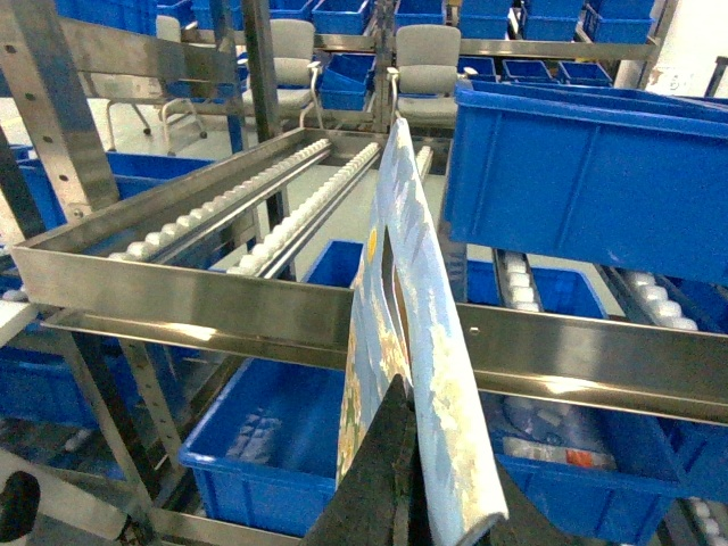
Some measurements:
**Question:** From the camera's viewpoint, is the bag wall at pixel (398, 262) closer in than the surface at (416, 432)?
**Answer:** no

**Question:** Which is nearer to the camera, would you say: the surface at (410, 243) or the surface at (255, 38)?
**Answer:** The surface at (410, 243), it seems.

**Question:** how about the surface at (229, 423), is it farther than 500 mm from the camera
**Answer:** yes

